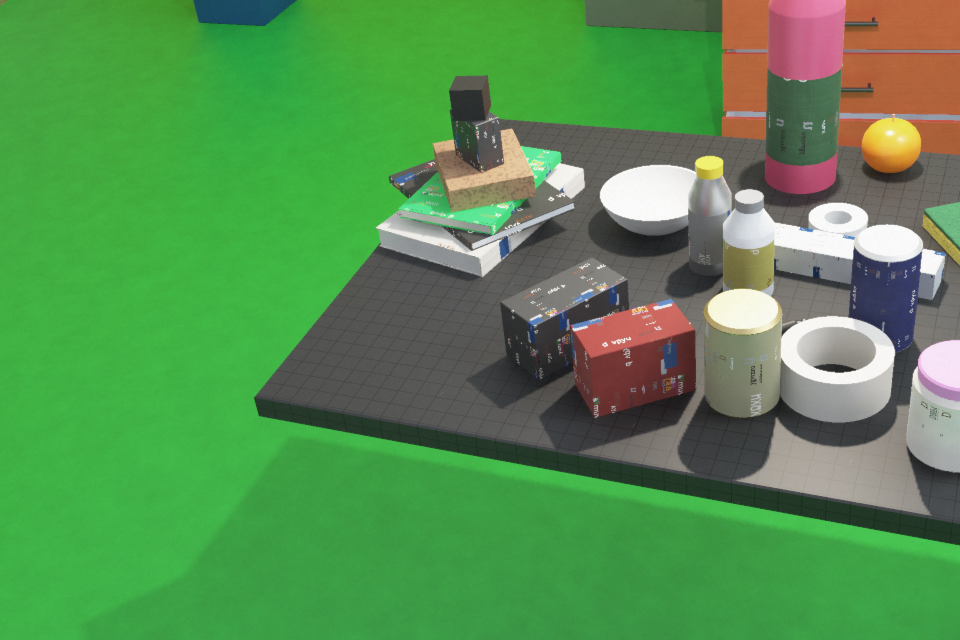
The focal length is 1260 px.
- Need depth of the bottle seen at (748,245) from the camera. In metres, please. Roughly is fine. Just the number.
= 1.4
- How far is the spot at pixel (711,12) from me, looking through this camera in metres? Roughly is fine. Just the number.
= 3.9
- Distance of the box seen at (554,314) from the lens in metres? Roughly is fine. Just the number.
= 1.3
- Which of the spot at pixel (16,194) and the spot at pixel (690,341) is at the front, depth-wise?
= spot at pixel (690,341)
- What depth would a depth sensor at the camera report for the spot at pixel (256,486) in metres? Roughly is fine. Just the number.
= 2.4
